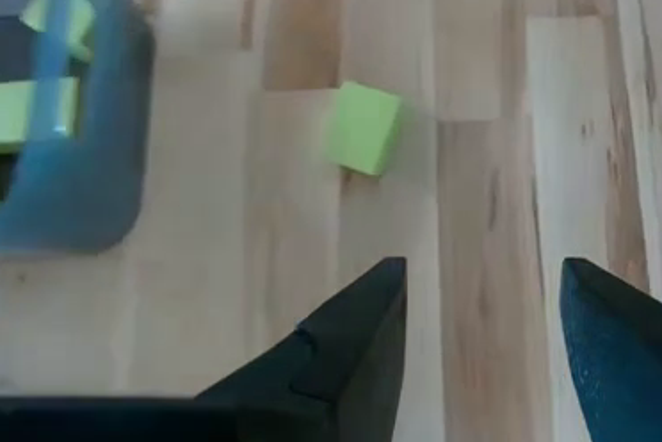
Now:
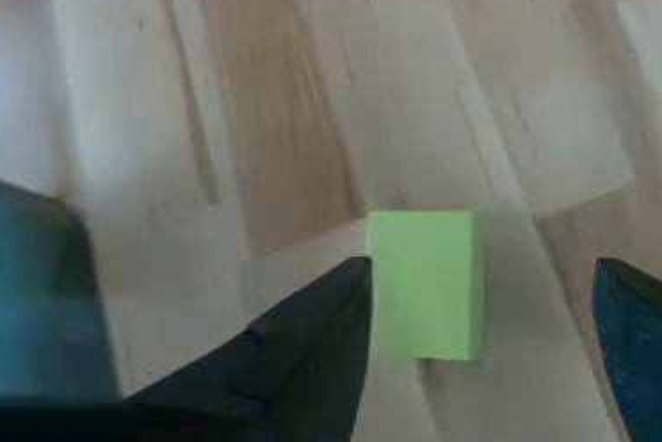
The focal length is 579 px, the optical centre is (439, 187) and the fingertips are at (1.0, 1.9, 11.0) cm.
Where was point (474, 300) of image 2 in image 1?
[385, 145]
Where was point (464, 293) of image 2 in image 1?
[381, 138]
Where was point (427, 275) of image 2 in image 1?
[364, 122]
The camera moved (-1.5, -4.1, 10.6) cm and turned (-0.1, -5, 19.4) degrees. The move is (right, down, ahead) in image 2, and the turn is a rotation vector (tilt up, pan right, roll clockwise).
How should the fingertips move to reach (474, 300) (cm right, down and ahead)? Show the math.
Same point in image 1: (385, 145)
Lens distortion: small
Without the rotation = (385, 145) rotated by (0.1, 5, -19.4) degrees = (424, 156)
Disparity in y = 156 - 300 = -144 px
Pixels from centre = 156 - 187 = -31 px
Depth = (focal length · move down - pixels from centre · move ahead) / disparity = (579 · (-4.1) - (-31) · 10.6) / (-144) = (-2373.9 - (-328.6)) / (-144) = -2045.3 / (-144) = 14.2 cm
Right of the camera = (x - centre x) · depth / focal length = (474 - 439) · 14.2 / 579 = 0.9 cm
Down from the camera = (y - centre y) · depth / focal length = (300 - 187) · 14.2 / 579 = 2.8 cm
From the fingertips = (right, down, depth) - fingertips = (0.9, 2.8, 14.2) - (1.0, 1.9, 11.0) = (-0.1, 0.9, 3.2) cm
If I closed now, would that point be between the fingertips? no
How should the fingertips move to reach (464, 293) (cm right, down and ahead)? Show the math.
Same point in image 1: (381, 138)
Lens distortion: small
Without the rotation = (381, 138) rotated by (0.1, 5, -19.4) degrees = (418, 151)
Disparity in y = 151 - 293 = -142 px
Pixels from centre = 151 - 187 = -36 px
Depth = (focal length · move down - pixels from centre · move ahead) / disparity = (579 · (-4.1) - (-36) · 10.6) / (-142) = (-2373.9 - (-381.6)) / (-142) = -1992.3 / (-142) = 14.0 cm
Right of the camera = (x - centre x) · depth / focal length = (464 - 439) · 14.0 / 579 = 0.6 cm
Down from the camera = (y - centre y) · depth / focal length = (293 - 187) · 14.0 / 579 = 2.6 cm
From the fingertips = (right, down, depth) - fingertips = (0.6, 2.6, 14.0) - (1.0, 1.9, 11.0) = (-0.4, 0.7, 3.0) cm
If I closed now, would that point be between the fingertips? no
